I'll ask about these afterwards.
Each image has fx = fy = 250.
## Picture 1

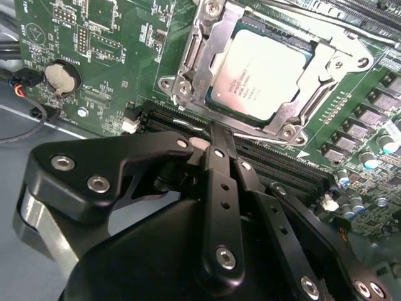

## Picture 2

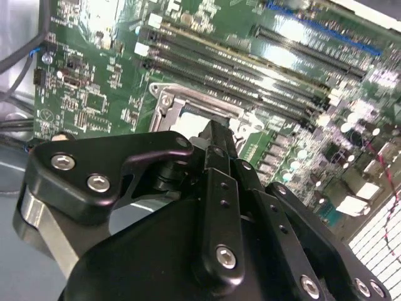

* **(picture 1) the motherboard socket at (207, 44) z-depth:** 0.131 meters
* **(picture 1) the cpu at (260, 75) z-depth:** 0.135 meters
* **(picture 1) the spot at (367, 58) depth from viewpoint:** 0.128 meters
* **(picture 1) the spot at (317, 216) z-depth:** 0.183 meters
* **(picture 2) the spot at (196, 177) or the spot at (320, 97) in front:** the spot at (196, 177)
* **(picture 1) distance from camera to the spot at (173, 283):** 0.059 meters
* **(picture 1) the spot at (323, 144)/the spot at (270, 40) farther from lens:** the spot at (323, 144)
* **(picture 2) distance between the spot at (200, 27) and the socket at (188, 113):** 0.066 meters
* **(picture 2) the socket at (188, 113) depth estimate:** 0.208 meters
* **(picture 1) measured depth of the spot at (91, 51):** 0.153 meters
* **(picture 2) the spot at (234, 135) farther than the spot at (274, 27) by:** 0.037 meters
